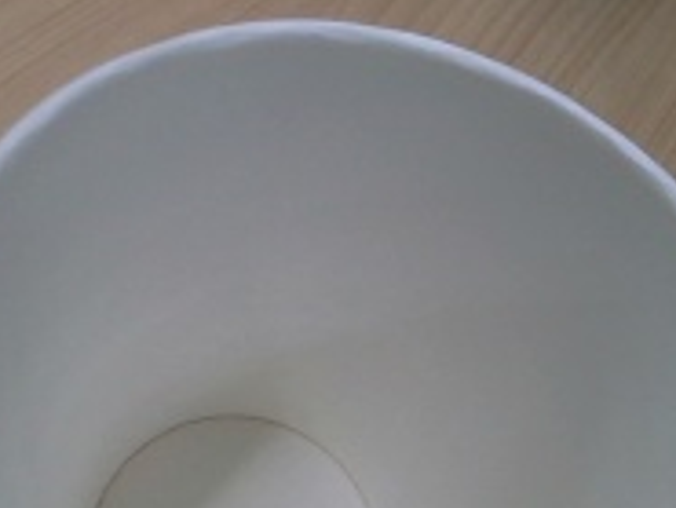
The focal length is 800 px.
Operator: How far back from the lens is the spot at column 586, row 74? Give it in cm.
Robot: 26.5 centimeters
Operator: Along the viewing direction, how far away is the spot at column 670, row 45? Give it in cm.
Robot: 28.2 centimeters
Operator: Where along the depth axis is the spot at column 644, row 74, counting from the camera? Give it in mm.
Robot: 272 millimeters
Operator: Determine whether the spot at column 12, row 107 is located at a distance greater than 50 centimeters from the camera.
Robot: No
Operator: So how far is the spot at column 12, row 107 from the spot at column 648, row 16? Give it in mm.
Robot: 213 millimeters
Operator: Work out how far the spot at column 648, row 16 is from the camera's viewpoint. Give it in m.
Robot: 0.287 meters
